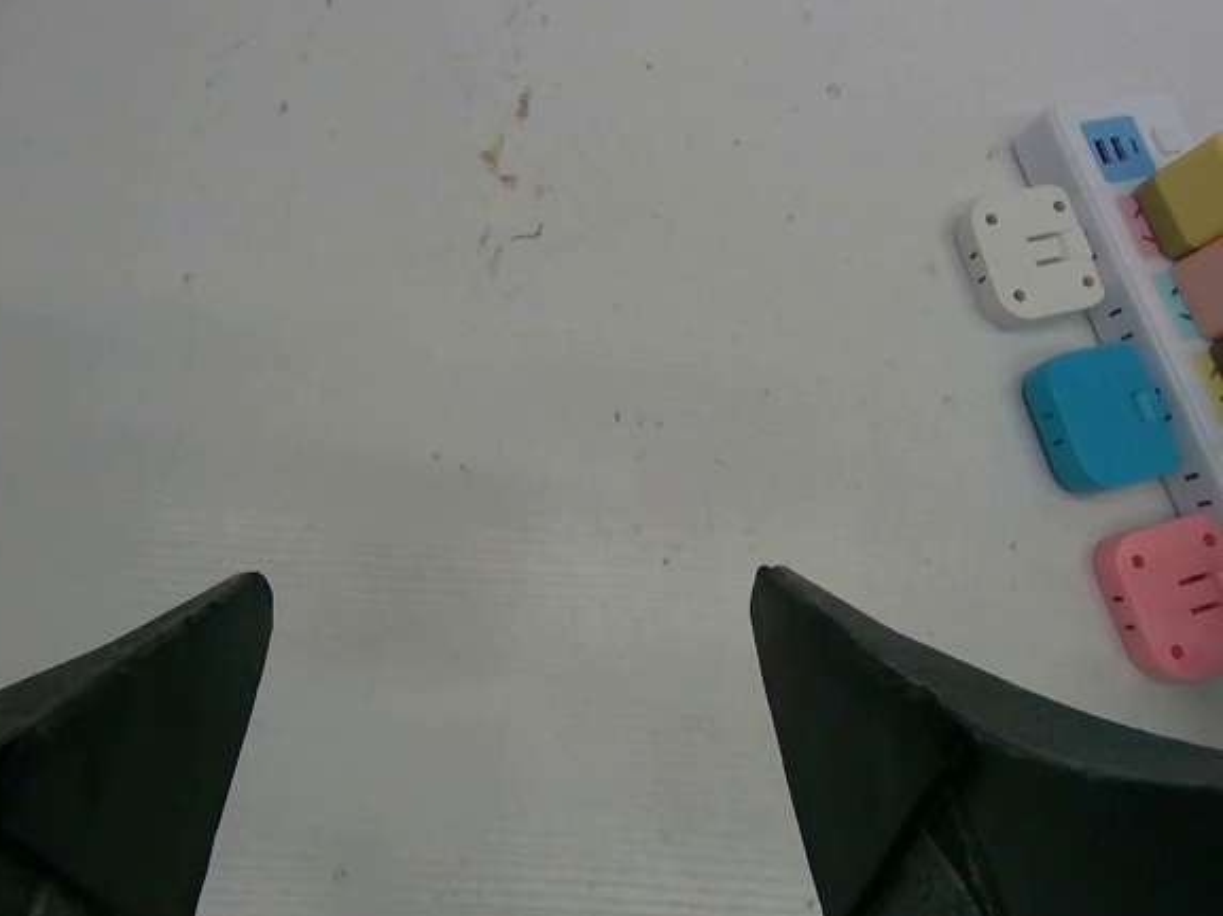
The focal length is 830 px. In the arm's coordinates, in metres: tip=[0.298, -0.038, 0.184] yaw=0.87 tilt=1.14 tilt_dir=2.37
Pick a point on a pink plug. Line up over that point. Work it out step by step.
Pink plug: pixel (1160, 575)
Spot straight below the gripper: (458, 641)
Error right in the image ≈ 0.301 m
Error up in the image ≈ 0.031 m
Image right, in the arm's axes = (cos(yaw), sin(yaw)) = (cos(0.87), sin(0.87)) = (0.645, 0.764)
Image up, in the arm's axes = (-sin(yaw), cos(yaw)) = (-0.764, 0.645)
Move = error right × image right + error up × image up = 0.301 × (0.645, 0.764) + 0.031 × (-0.764, 0.645) = (0.170, 0.250) m
New position = tip + move = (0.298, -0.038) + (0.170, 0.250) = (0.468, 0.212) m
Length of the move = √(0.170² + 0.250²) = 0.302 m
Lined up before moving (within 0.02 m)? 0.302 ≥ 0.02, so no
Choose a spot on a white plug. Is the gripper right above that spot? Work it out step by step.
White plug: pixel (1022, 242)
Spot straight below the gripper: (458, 641)
Error right in the image ≈ 0.262 m
Error up in the image ≈ 0.189 m
Image right, in the arm's axes = (cos(yaw), sin(yaw)) = (cos(0.87), sin(0.87)) = (0.645, 0.764)
Image up, in the arm's axes = (-sin(yaw), cos(yaw)) = (-0.764, 0.645)
Move = error right × image right + error up × image up = 0.262 × (0.645, 0.764) + 0.189 × (-0.764, 0.645) = (0.025, 0.322) m
New position = tip + move = (0.298, -0.038) + (0.025, 0.322) = (0.323, 0.284) m
Length of the move = √(0.025² + 0.322²) = 0.323 m
Lined up (within 0.02 m)? 0.323 ≥ 0.02, so no
